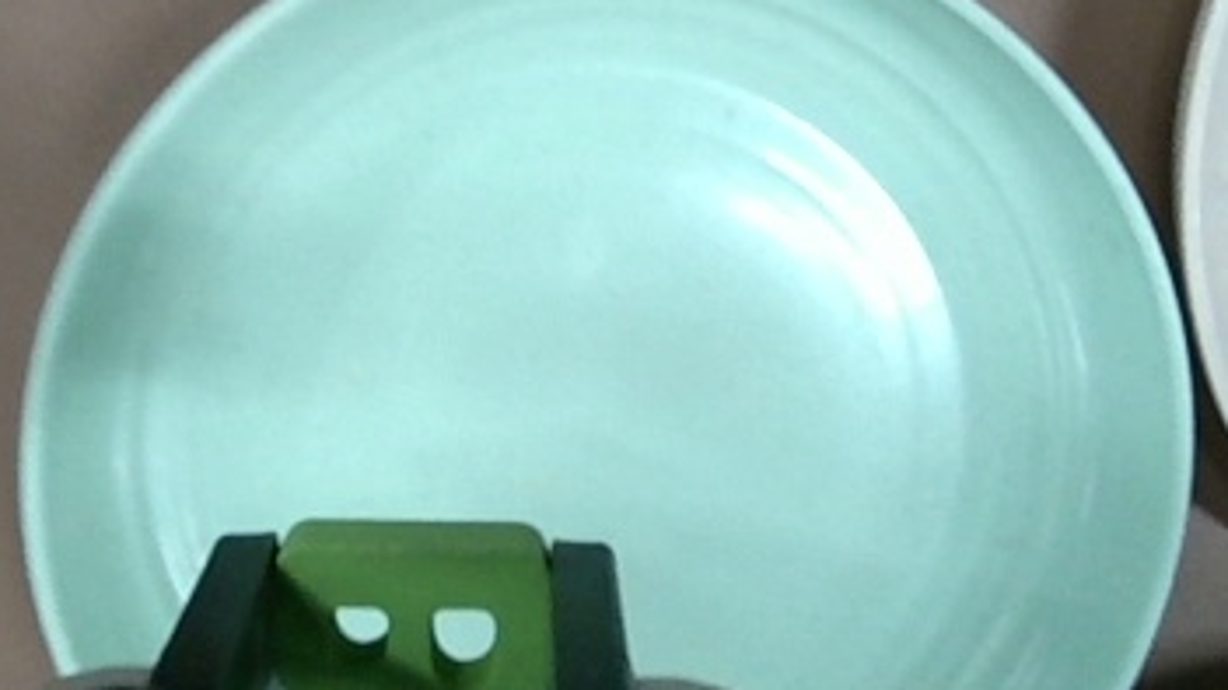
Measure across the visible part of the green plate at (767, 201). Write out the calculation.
Physical size ≈ 18.7 cm
Edge pixels: (73, 237), (1186, 392)
Size in pixels = sqrt((1186 - 73)^2 + (392 - 237)^2) = 1124 px
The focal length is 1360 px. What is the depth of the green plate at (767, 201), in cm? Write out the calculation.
Distance from the camera = focal length * physical size / size in pixels = 1360 * 18.7 / 1124 = 22.6 cm
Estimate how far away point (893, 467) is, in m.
0.25
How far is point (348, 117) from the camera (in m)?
0.23
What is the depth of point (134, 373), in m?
0.23
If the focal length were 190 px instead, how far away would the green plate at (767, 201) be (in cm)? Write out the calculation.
Distance from the camera = focal length * physical size / size in pixels = 190 * 18.7 / 1124 = 3.2 cm
